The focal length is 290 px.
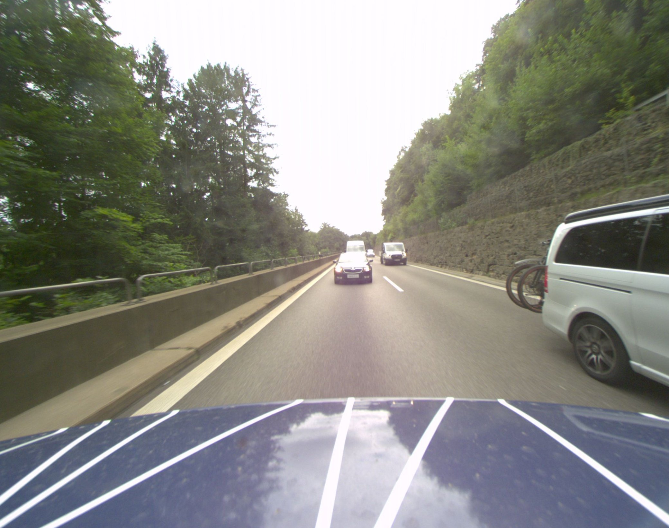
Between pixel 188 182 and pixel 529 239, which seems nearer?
pixel 529 239

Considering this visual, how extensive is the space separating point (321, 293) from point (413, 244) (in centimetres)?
2283

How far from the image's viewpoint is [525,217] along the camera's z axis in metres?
11.1

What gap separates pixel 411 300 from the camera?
29.8ft

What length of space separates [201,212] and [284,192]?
16.3 metres

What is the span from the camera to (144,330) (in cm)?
449

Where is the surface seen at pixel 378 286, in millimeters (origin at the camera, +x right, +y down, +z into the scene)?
(1982, 951, 12788)

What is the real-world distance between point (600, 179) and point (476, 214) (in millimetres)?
9645

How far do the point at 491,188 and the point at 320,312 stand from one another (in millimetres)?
14909

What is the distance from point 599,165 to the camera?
8967 mm

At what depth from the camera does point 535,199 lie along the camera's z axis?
12355 millimetres

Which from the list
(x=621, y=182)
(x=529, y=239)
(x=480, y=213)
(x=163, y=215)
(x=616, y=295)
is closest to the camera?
(x=616, y=295)

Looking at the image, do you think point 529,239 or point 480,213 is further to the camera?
point 480,213

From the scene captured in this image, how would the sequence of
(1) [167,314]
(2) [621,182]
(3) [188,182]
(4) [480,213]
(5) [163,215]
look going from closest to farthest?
(1) [167,314]
(2) [621,182]
(4) [480,213]
(5) [163,215]
(3) [188,182]

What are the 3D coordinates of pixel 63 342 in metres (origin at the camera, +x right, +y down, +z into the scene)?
(-2.86, 0.83, 3.33)

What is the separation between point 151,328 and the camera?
183 inches

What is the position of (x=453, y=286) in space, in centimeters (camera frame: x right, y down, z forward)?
(496, 90, 1185)

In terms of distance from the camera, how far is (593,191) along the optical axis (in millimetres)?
8486

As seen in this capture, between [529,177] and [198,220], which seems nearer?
[529,177]

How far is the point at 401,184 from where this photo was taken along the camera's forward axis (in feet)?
210

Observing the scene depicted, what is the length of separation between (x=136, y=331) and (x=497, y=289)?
579 cm

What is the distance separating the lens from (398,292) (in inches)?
426

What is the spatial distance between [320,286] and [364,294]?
11.5 ft
